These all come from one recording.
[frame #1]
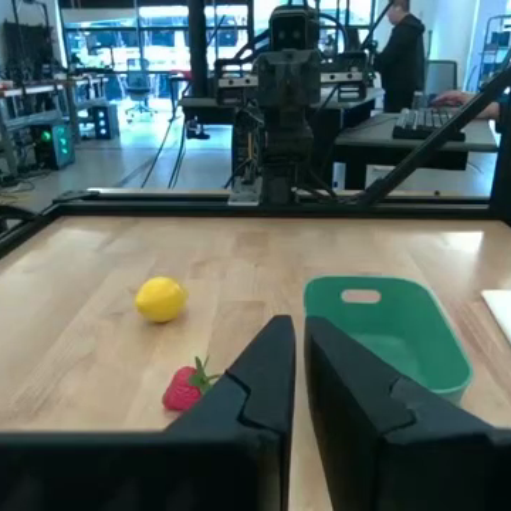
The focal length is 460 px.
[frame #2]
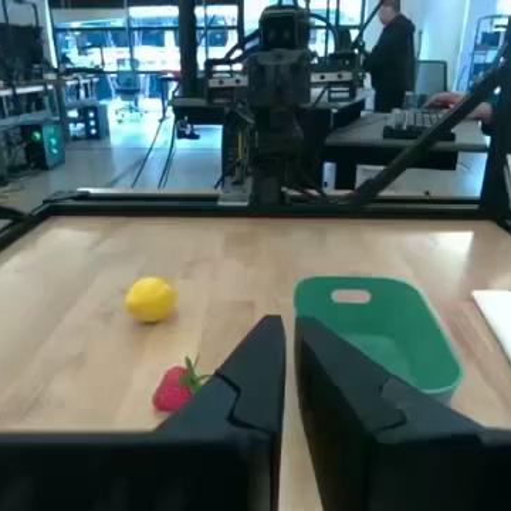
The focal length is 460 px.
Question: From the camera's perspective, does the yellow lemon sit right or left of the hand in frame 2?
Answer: left

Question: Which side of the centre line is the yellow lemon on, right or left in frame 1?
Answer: left

